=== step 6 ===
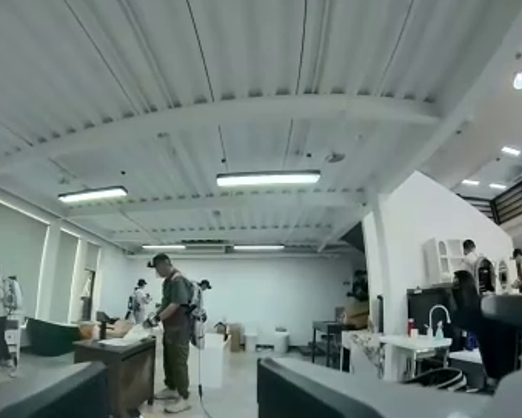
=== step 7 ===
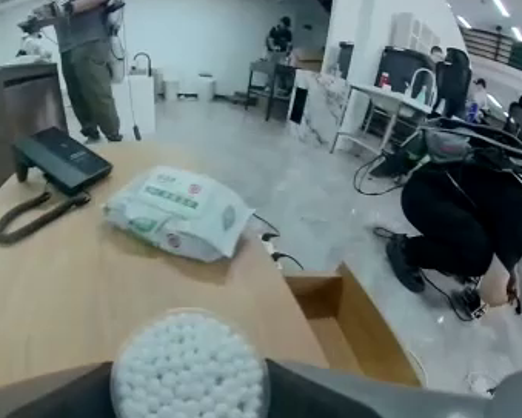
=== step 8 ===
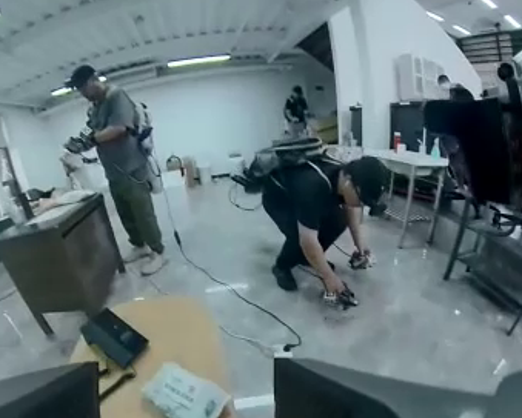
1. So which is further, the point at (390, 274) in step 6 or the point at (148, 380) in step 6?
The point at (390, 274) in step 6.
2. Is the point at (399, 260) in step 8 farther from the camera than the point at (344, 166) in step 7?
No.
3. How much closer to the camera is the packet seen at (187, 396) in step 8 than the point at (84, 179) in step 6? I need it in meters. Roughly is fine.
2.3 m.
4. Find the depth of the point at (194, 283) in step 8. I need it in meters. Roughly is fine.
1.6 m.
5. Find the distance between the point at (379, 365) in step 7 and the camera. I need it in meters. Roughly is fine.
0.3 m.
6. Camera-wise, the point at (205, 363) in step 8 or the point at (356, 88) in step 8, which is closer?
The point at (205, 363) in step 8.
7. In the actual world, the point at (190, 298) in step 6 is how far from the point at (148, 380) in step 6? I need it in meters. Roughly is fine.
1.0 m.
